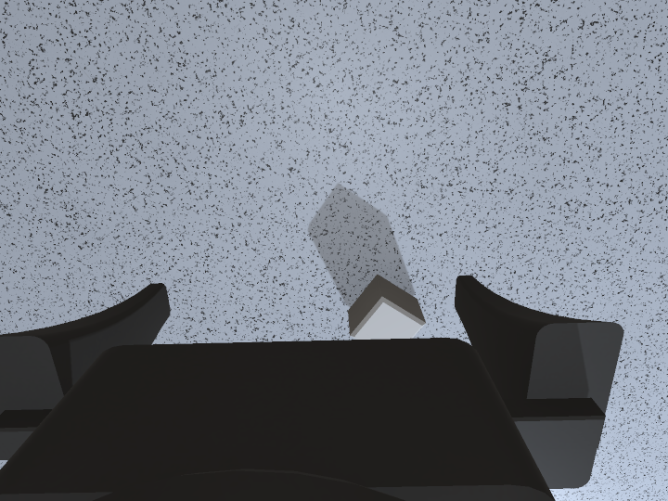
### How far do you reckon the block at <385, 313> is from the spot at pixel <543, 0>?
12.8 centimeters

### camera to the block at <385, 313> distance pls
18.0 centimeters

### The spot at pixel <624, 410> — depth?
23.2 centimeters

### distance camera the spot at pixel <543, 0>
15.6 centimeters

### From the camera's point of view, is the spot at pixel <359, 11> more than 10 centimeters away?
Yes

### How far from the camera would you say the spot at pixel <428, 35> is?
16.0 centimeters

